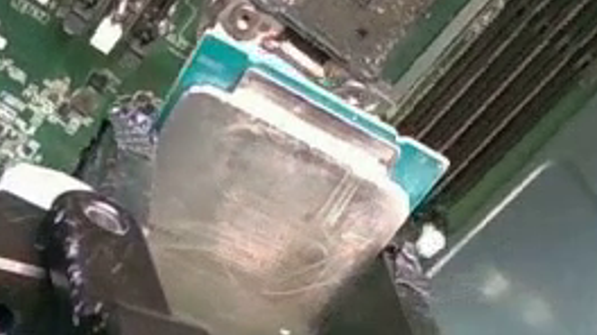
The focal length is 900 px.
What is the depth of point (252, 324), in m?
0.158
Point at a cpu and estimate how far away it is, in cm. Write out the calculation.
Pixel: (265, 218)
Edges: (154, 144), (361, 266)
Span in pixels = √((361 − 154)² + (266 − 144)²) = 240 px
Real span ≈ 4.0 cm
Depth = focal length × real span ÷ span in pixels = 900 × 4.0 ÷ 240 = 15.0 cm
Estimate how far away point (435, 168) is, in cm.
14.3
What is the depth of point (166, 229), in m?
0.147
